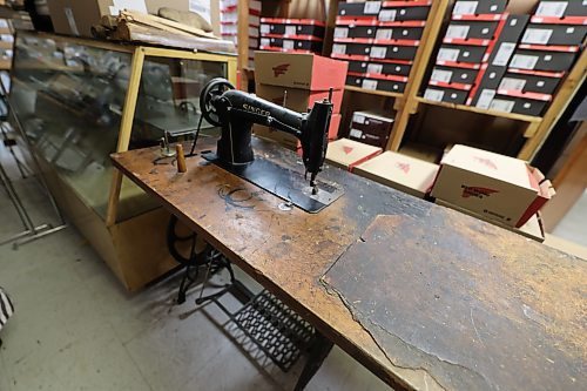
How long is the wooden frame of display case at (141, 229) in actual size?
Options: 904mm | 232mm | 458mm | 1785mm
904mm
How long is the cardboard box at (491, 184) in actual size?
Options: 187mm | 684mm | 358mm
358mm
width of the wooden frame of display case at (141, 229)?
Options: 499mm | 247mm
499mm
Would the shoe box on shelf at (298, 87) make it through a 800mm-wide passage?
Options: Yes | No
Yes
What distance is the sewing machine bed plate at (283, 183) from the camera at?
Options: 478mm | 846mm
846mm
